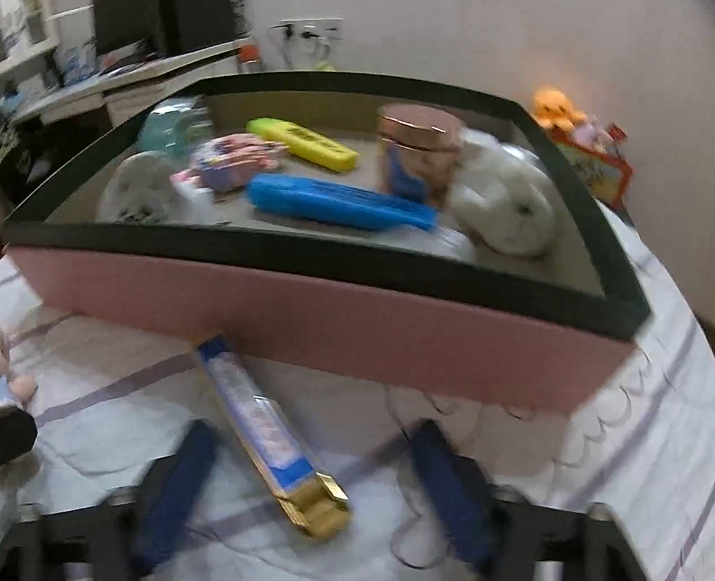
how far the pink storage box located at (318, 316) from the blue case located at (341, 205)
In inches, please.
3.4
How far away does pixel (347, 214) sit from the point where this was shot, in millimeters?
175
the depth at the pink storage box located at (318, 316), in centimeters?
10.4
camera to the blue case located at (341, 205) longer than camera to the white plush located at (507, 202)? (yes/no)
Yes
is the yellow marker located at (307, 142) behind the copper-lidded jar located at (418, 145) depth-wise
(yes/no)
Yes
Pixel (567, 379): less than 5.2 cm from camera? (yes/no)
No
